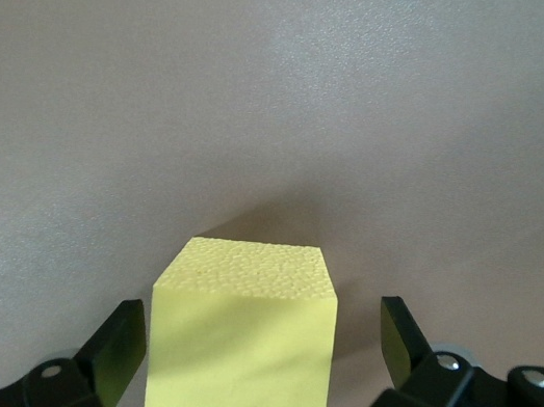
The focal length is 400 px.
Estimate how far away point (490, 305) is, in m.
0.192
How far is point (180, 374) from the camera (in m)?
0.123
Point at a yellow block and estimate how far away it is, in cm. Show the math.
Location: (243, 310)
Endpoints: (151, 320), (333, 332)
Span in the image = sqrt((333 - 151)**2 + (332 - 320)**2) = 182 px
Physical span ~ 5.6 cm
Depth = focal length * physical span / span in the image = 400 * 5.6 / 182 = 12.3 cm
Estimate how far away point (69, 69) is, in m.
0.179
